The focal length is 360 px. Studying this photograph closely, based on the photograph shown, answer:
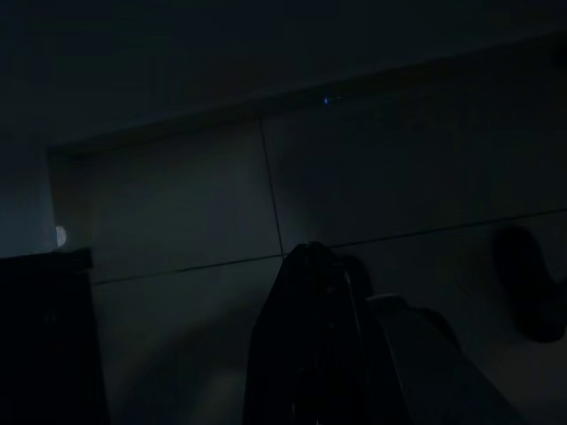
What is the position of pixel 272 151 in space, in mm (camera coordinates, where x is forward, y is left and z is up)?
(666, 22, 119)

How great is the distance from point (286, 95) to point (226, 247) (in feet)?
0.990

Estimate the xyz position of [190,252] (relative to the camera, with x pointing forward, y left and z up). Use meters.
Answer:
(0.695, 0.184, -0.073)

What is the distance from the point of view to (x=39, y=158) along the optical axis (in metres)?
0.629

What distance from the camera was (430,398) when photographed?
66mm

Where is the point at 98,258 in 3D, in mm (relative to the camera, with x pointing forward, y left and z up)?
(722, 379, -89)

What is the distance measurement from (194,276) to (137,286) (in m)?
0.124

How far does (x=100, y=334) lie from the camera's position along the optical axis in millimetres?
720

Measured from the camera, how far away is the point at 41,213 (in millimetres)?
624

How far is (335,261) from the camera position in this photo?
0.091 metres

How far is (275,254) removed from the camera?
0.664 metres

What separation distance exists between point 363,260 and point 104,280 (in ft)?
1.696

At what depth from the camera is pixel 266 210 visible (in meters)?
0.670

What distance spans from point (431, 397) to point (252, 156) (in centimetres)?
63.1

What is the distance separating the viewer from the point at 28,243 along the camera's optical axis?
0.612m

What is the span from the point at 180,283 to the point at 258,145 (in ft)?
1.013

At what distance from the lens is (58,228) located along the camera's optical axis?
2.125 ft

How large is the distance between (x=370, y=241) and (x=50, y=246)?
22.61 inches
